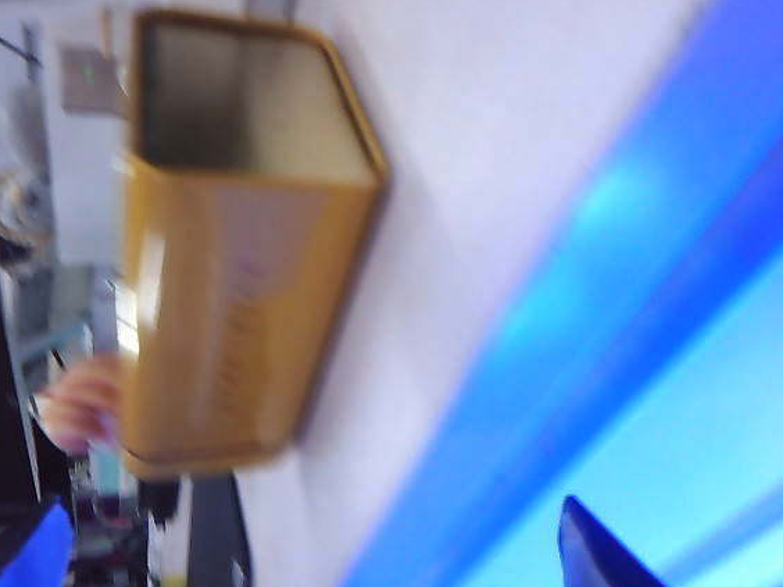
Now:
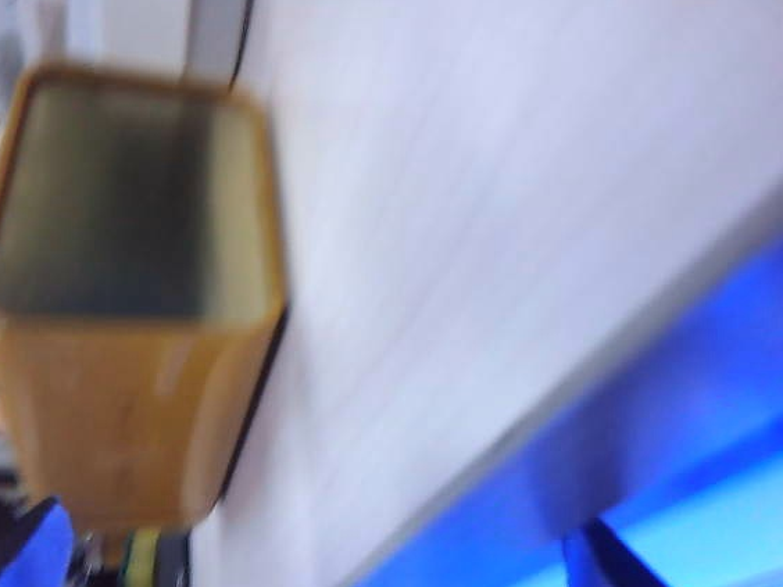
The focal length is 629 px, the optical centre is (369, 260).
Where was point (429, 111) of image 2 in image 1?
out of view
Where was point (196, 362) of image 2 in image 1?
[309, 225]
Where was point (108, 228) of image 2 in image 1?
[226, 116]
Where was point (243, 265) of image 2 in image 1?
[340, 144]
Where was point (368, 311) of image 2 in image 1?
[493, 81]
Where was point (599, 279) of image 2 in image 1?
out of view
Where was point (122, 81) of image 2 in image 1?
[207, 23]
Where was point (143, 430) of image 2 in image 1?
[253, 314]
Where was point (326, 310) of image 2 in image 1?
[437, 129]
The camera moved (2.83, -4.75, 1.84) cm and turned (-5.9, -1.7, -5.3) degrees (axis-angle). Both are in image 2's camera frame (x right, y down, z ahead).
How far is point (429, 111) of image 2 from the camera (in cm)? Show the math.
Same point in image 1: out of view, so can't triangulate
Depth ≈ 7.0 cm
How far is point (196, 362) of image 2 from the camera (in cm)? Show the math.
Same point in image 1: (309, 225)
Lens distortion: small
With the camera's turn undone = (309, 225) rotated by (5.9, 1.7, 5.3) degrees = (334, 155)
Shift in y = 155 - 362 = -207 px
Pixels from centre = 155 - 260 = -105 px
Depth = (focal length × move down - pixels from centre × move ahead) / shift = (629 × (-4.75) - (-105) × 1.84) / (-207) = (-2987.75 - (-193.2)) / (-207) = -2794.55 / (-207) = 13.5 cm
